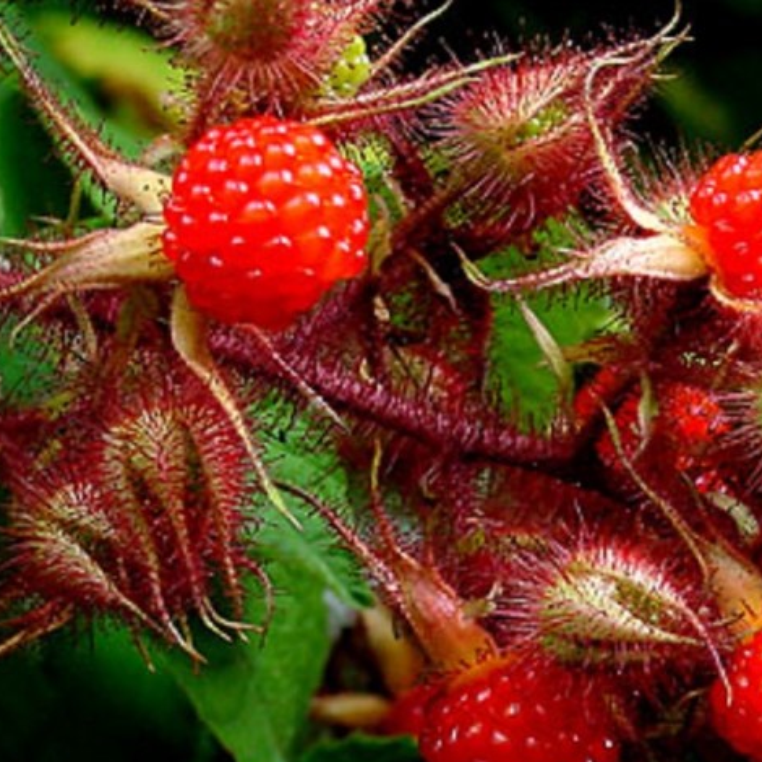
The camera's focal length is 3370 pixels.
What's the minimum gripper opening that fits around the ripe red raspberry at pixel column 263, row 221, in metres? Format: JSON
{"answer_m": 0.011}
